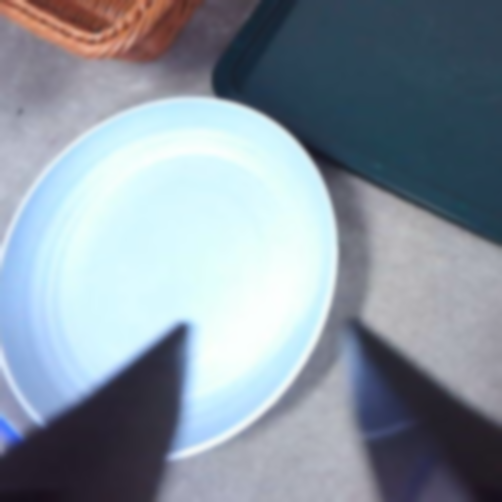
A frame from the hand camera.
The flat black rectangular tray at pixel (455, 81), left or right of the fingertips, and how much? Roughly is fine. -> 0.10 meters to the right.
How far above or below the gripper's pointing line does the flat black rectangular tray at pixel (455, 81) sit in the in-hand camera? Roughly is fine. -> 0.02 meters up.
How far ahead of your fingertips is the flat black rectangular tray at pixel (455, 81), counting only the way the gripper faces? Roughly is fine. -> 0.21 meters.
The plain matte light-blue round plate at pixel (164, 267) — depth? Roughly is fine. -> 0.32 meters.
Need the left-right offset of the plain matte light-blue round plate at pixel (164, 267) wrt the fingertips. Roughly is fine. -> 0.06 meters to the left.
